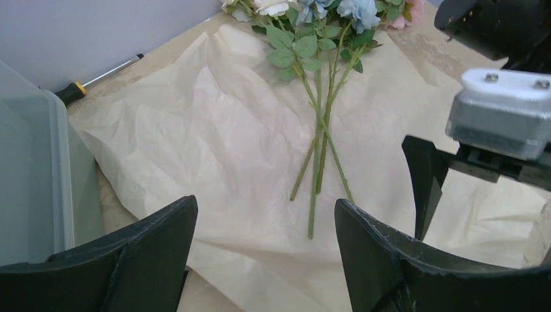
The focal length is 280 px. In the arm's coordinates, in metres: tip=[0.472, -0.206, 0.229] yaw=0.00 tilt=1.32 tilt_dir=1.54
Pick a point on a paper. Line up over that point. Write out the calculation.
Paper: pixel (201, 132)
Spot straight below the gripper: (250, 257)
Gap right in the picture ≈ -0.075 m
Gap up in the picture ≈ 0.161 m
Picture right, in the arm's axes = (cos(yaw), sin(yaw)) = (cos(0.00), sin(0.00)) = (1.000, 0.000)
Picture up, in the arm's axes = (-sin(yaw), cos(yaw)) = (0.000, 1.000)
Move = gap right × picture right + gap up × picture up = -0.075 × (1.000, 0.000) + 0.161 × (0.000, 1.000) = (-0.075, 0.161) m
Goal = tip + move = (0.472, -0.206) + (-0.075, 0.161) = (0.397, -0.045) m
Length of the move = √((-0.075)² + 0.161²) = 0.178 m
Lined up before moving (within 0.02 m)? 0.178 ≥ 0.02, so no
